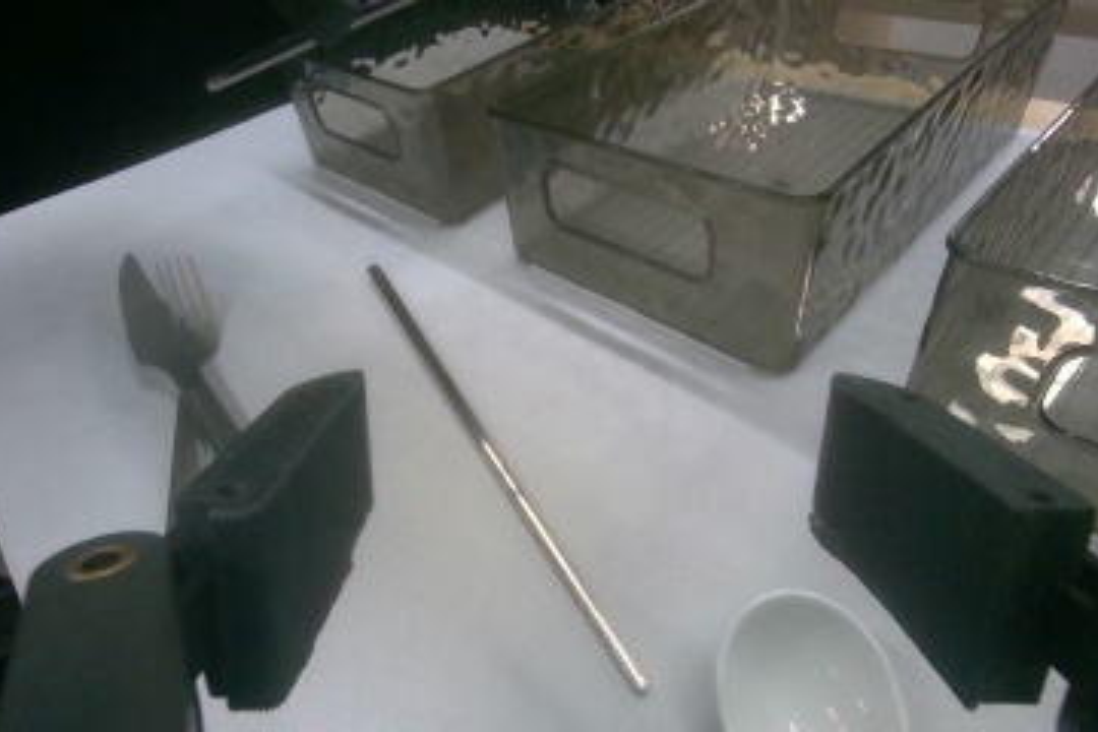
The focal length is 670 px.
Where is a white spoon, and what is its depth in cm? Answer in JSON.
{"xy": [803, 672], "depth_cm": 16.3}
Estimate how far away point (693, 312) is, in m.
0.263
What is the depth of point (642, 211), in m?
0.281
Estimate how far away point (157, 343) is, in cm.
29.8
